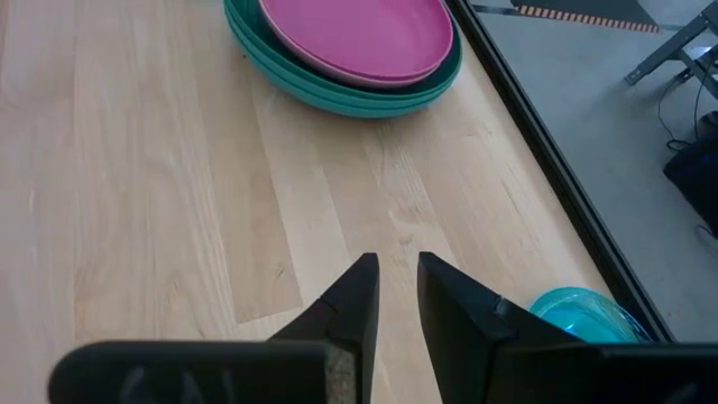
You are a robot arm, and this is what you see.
<question>From the camera's perspective, should a hand pushing the dark frame rail at <614, 268> sideways toward the gripper start on its left or right side?
A: right
B: left</question>
<answer>A</answer>
<question>Of the two sideways gaps around the dark frame rail at <614, 268>, is the gap to the left border the larger one?
A: yes
B: no</question>
<answer>A</answer>
<question>If only the left half of the picture were kept, would the part of the blue plate at <572, 308> be cropped out?
A: no
B: yes</question>
<answer>B</answer>
<question>Which way should the camera pan to push the blue plate at <572, 308> out of the frame as quickly as possible: left or right?
A: right
B: left</question>
<answer>B</answer>
